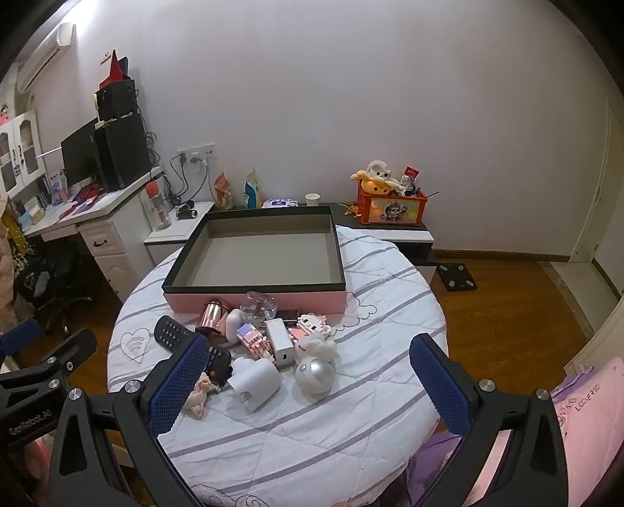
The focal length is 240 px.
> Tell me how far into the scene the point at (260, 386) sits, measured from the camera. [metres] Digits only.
0.237
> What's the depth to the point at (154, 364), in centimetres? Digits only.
27.8
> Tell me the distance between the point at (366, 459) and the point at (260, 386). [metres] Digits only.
0.144
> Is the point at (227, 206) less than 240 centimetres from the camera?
yep
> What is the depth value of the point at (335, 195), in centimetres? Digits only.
131.5
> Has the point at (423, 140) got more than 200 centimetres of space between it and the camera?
nope
